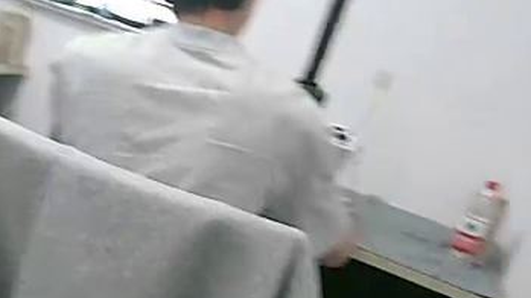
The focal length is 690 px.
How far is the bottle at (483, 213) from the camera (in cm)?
172.5
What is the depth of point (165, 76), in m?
0.988
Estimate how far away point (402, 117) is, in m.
1.891
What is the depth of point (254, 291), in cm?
66.6
